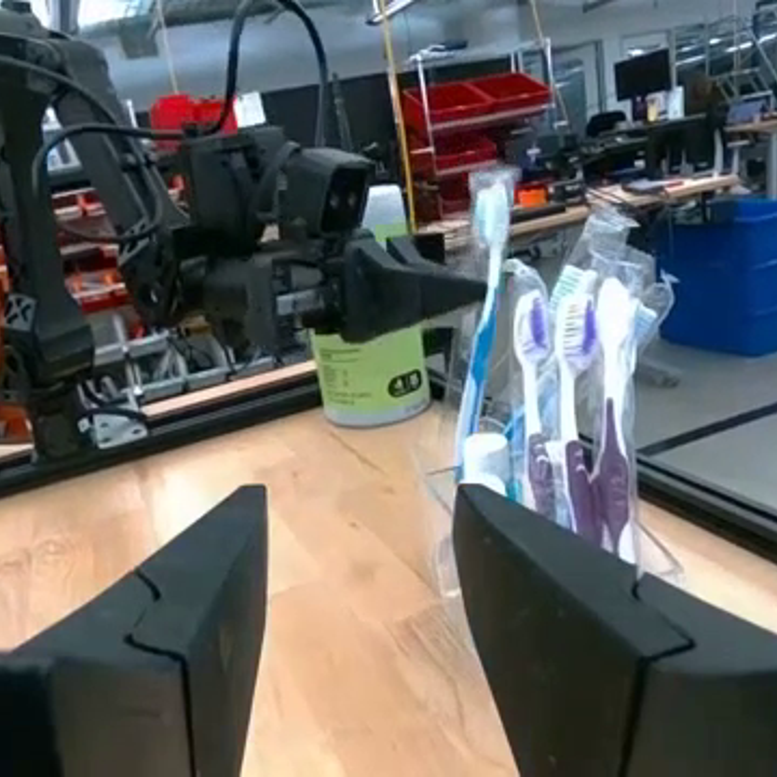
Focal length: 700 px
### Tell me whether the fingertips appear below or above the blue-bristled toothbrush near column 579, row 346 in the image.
below

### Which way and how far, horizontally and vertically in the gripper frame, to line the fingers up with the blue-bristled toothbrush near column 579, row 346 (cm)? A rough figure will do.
10 centimeters right and 2 centimeters down

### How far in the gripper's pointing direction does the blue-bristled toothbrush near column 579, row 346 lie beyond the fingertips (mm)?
157 millimeters

